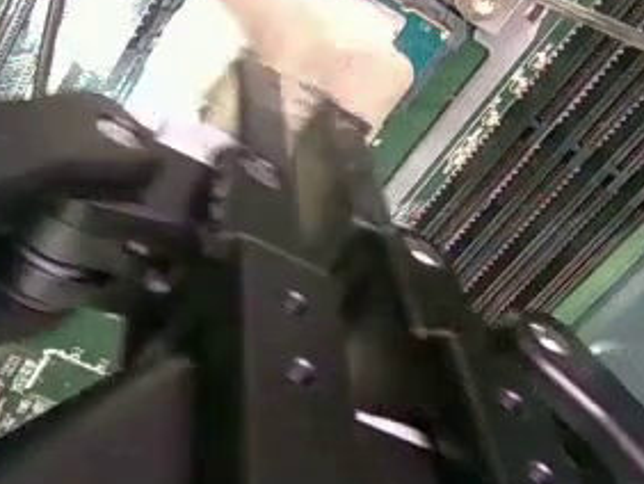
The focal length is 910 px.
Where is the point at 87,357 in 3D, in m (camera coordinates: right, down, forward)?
(-0.055, 0.027, 0.210)

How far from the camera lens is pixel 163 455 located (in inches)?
2.91

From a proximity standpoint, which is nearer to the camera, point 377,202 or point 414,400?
point 414,400

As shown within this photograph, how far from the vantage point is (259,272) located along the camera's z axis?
0.09m

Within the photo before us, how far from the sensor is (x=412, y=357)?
106mm

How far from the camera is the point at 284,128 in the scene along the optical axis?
0.441 feet

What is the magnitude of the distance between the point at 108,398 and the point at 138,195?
0.04 meters

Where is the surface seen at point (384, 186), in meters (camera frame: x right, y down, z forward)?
(0.012, -0.012, 0.186)

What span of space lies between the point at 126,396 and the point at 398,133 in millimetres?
113

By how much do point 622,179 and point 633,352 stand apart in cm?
3.7

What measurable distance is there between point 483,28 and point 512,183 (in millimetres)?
38

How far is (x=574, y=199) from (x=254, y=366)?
0.13 metres

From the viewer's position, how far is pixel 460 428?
93 millimetres

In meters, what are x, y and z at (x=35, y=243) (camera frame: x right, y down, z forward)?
(-0.033, 0.000, 0.101)

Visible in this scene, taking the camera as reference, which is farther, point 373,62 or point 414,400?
point 373,62

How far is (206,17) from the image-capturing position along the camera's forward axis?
0.510ft

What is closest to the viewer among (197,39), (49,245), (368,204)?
(49,245)

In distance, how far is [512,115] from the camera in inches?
7.11

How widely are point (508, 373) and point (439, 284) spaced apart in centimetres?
2.2

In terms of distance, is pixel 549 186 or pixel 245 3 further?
pixel 549 186

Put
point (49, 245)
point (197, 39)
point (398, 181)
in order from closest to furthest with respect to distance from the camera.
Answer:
1. point (49, 245)
2. point (197, 39)
3. point (398, 181)

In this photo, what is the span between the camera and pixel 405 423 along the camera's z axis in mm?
102

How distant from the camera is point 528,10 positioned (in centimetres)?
16.5
